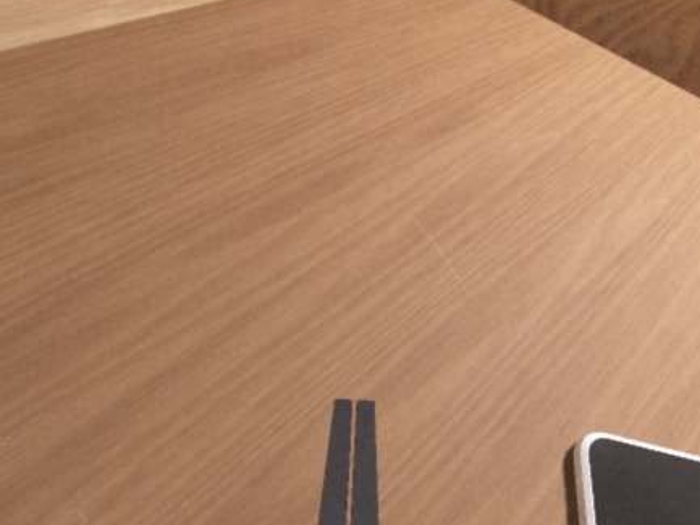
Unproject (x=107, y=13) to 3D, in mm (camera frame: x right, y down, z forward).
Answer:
(-224, -231, 390)

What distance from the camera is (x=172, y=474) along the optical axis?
0.14 meters

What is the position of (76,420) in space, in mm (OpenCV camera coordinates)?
(-99, 57, 150)

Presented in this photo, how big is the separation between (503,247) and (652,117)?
7.90 inches

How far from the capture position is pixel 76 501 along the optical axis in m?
0.14

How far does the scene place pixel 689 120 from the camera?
0.31m

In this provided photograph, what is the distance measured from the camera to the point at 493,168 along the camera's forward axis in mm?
253

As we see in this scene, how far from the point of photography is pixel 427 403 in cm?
16.4

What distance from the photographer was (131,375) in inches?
6.35

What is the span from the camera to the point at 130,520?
134 millimetres

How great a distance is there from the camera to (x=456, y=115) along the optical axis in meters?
0.28

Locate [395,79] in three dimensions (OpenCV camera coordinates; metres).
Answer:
(0.034, -0.134, 0.300)

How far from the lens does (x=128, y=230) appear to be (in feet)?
0.66
